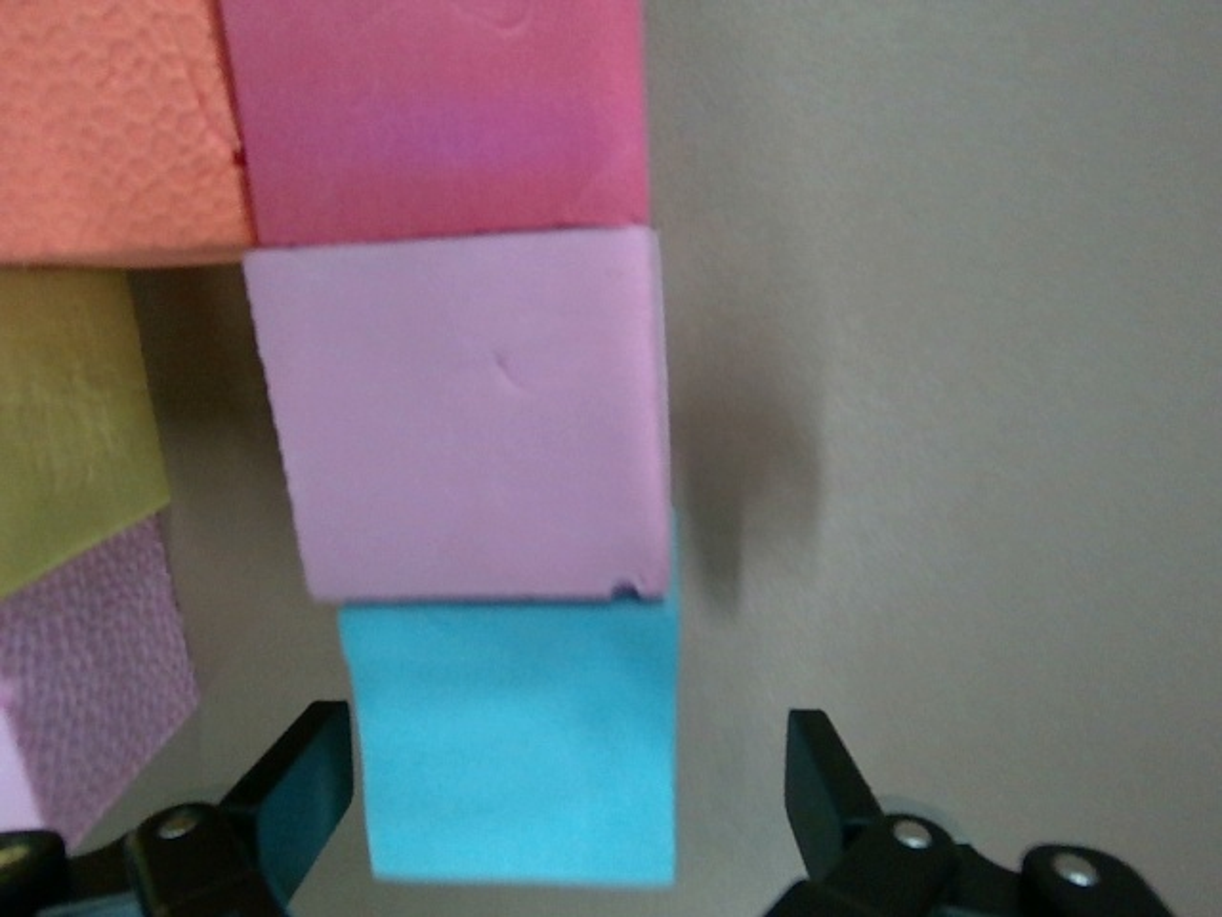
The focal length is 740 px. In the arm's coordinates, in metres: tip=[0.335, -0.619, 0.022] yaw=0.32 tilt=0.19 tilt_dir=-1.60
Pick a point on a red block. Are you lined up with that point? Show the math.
Red block: at (430, 115)
Where the gripper would land: (570, 746)
Error right in the picture ≈ -0.012 m
Error up in the picture ≈ 0.124 m
Picture right, in the arm's axes = (cos(yaw), sin(yaw)) = (cos(0.32), sin(0.32)) = (0.949, 0.315)
Picture up, in the arm's axes = (-sin(yaw), cos(yaw)) = (-0.315, 0.949)
Move = error right × picture right + error up × picture up = -0.012 × (0.949, 0.315) + 0.124 × (-0.315, 0.949) = (-0.050, 0.114) m
Goal = tip + move = (0.335, -0.619) + (-0.050, 0.114) = (0.285, -0.505) m
Length of the move = √((-0.050)² + 0.114²) = 0.124 m
Lined up (within 0.02 m)? 0.124 ≥ 0.02, so no
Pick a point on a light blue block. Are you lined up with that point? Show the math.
Light blue block: at (516, 746)
Where the gripper would land: (570, 746)
Error right in the picture ≈ -0.007 m
Error up in the picture ≈ 0.018 m
Picture right, in the arm's axes = (cos(yaw), sin(yaw)) = (cos(0.32), sin(0.32)) = (0.949, 0.315)
Picture up, in the arm's axes = (-sin(yaw), cos(yaw)) = (-0.315, 0.949)
Move = error right × picture right + error up × picture up = -0.007 × (0.949, 0.315) + 0.018 × (-0.315, 0.949) = (-0.012, 0.015) m
Goal = tip + move = (0.335, -0.619) + (-0.012, 0.015) = (0.323, -0.604) m
Length of the move = √((-0.012)² + 0.015²) = 0.019 m
Lined up (within 0.02 m)? 0.019 < 0.02, so yes
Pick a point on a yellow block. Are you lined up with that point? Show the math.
Yellow block: at (69, 421)
Where the gripper would land: (570, 746)
Error right in the picture ≈ -0.103 m
Error up in the picture ≈ 0.074 m
Picture right, in the arm's axes = (cos(yaw), sin(yaw)) = (cos(0.32), sin(0.32)) = (0.949, 0.315)
Picture up, in the arm's axes = (-sin(yaw), cos(yaw)) = (-0.315, 0.949)
Move = error right × picture right + error up × picture up = -0.103 × (0.949, 0.315) + 0.074 × (-0.315, 0.949) = (-0.121, 0.038) m
Goal = tip + move = (0.335, -0.619) + (-0.121, 0.038) = (0.214, -0.581) m
Length of the move = √((-0.121)² + 0.038²) = 0.127 m
Lined up (within 0.02 m)? 0.127 ≥ 0.02, so no
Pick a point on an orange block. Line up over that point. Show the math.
Orange block: at (115, 125)
Where the gripper would land: (570, 746)
Error right in the picture ≈ -0.058 m
Error up in the picture ≈ 0.124 m
Picture right, in the arm's axes = (cos(yaw), sin(yaw)) = (cos(0.32), sin(0.32)) = (0.949, 0.315)
Picture up, in the arm's axes = (-sin(yaw), cos(yaw)) = (-0.315, 0.949)
Move = error right × picture right + error up × picture up = -0.058 × (0.949, 0.315) + 0.124 × (-0.315, 0.949) = (-0.094, 0.099) m
Goal = tip + move = (0.335, -0.619) + (-0.094, 0.099) = (0.241, -0.520) m
Length of the move = √((-0.094)² + 0.099²) = 0.137 m
Lined up to begin with (within 0.02 m)? 0.137 ≥ 0.02, so no
